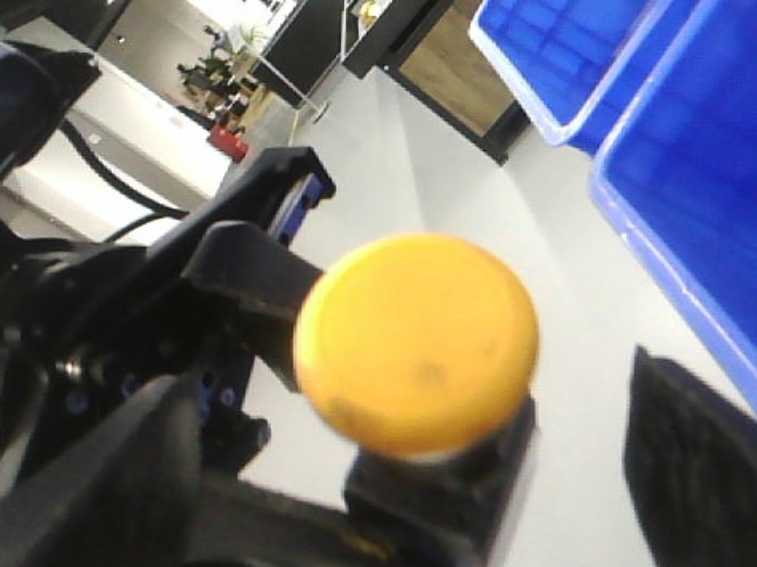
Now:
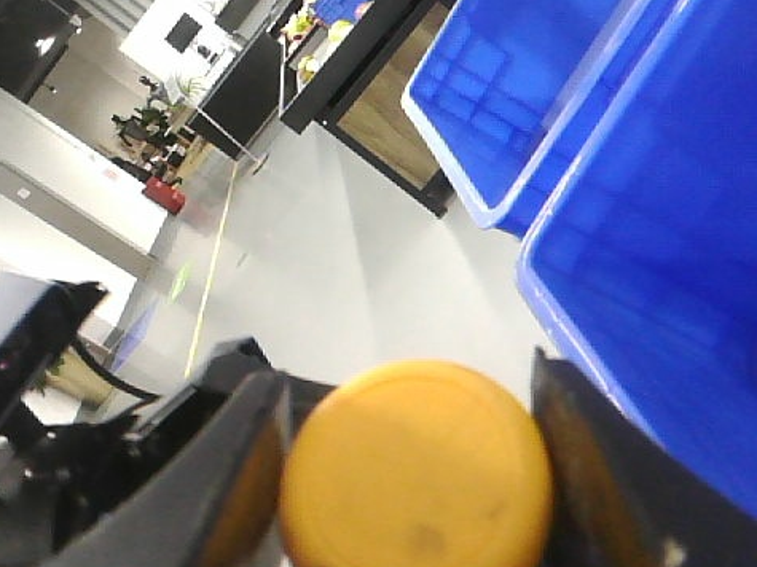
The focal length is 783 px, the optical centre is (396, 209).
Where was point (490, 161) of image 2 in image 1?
[559, 90]
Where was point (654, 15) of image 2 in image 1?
out of view
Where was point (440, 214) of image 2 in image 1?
[501, 161]
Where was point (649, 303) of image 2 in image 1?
[725, 219]
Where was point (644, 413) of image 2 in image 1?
[721, 306]
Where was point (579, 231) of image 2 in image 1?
[656, 143]
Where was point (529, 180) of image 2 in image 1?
[604, 96]
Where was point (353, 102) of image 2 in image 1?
[414, 48]
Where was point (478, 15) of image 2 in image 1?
out of view
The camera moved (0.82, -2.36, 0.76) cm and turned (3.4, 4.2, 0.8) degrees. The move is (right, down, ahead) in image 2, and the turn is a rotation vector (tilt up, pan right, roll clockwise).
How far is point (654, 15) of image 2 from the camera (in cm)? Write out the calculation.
In image 1: out of view, so can't triangulate
Depth by eye ≈ 46.0 cm
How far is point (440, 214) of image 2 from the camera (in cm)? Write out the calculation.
In image 1: (501, 161)
Lens distortion: small
Corrected for the turn = (501, 161) rotated by (-3.4, -4.2, -0.8) degrees = (443, 207)
Disparity in y = 207 - 214 = -7 px, too small to triangulate
Depth by eye ≈ 293.7 cm
